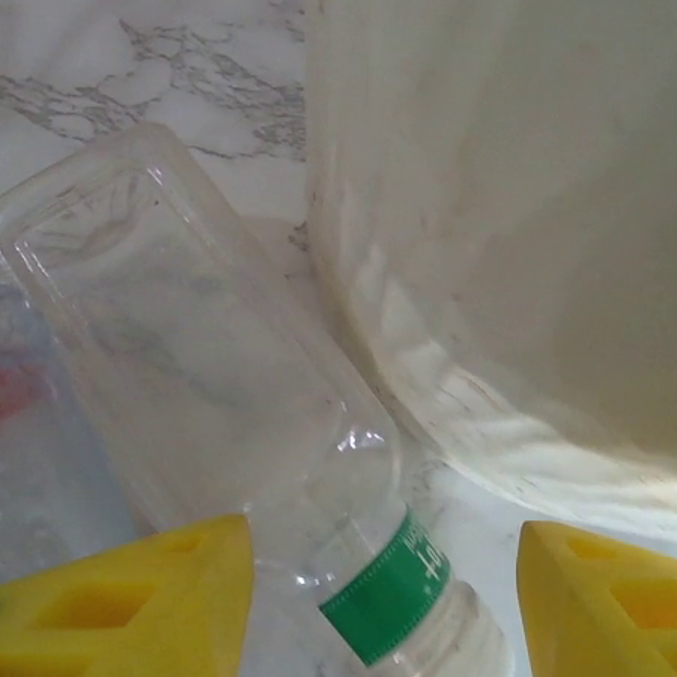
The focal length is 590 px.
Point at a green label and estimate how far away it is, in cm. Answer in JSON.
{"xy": [391, 595], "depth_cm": 13.7}
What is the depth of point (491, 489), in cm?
18.9
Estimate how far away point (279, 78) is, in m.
0.219
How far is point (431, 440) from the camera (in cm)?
18.8
